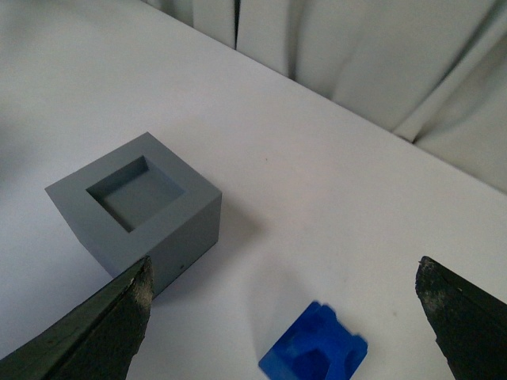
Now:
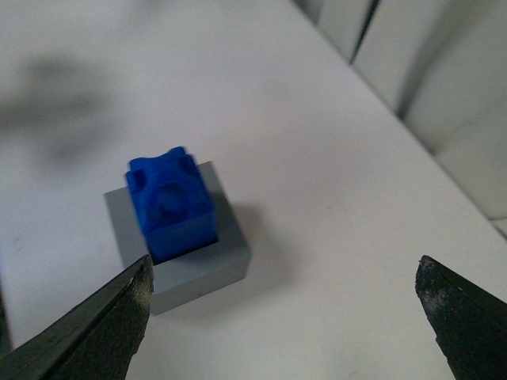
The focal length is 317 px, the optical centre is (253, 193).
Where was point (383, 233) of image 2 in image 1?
[318, 166]
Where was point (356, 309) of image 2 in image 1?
[324, 228]
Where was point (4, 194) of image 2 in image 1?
out of view
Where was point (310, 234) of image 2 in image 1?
[260, 185]
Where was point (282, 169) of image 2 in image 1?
[212, 142]
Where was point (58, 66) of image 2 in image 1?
out of view
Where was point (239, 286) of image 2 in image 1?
[216, 248]
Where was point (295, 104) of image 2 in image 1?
[201, 89]
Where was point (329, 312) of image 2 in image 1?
[304, 239]
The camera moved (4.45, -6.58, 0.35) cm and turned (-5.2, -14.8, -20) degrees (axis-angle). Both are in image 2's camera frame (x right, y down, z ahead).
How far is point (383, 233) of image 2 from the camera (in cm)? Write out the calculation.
Match in image 1: (318, 166)
Lens distortion: small
Corrected for the turn = (318, 166) rotated by (5.2, 14.8, 20) degrees = (421, 175)
Disparity in y = 175 - 233 = -58 px
Pixels from centre = 175 - 193 = -18 px
Depth = (focal length * move down - pixels from centre * move ahead) / disparity = (317 * (-6.58) - (-18) * 0.35) / (-58) = (-2085.86 - (-6.3)) / (-58) = -2079.56 / (-58) = 35.9 cm
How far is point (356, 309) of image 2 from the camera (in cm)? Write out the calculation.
Match in image 1: (324, 228)
Lens distortion: small
Corrected for the turn = (324, 228) rotated by (5.2, 14.8, 20) degrees = (401, 240)
Disparity in y = 240 - 309 = -69 px
Pixels from centre = 240 - 193 = 47 px
Depth = (focal length * move down - pixels from centre * move ahead) / disparity = (317 * (-6.58) - 47 * 0.35) / (-69) = (-2085.86 - 16.45) / (-69) = -2102.31 / (-69) = 30.5 cm
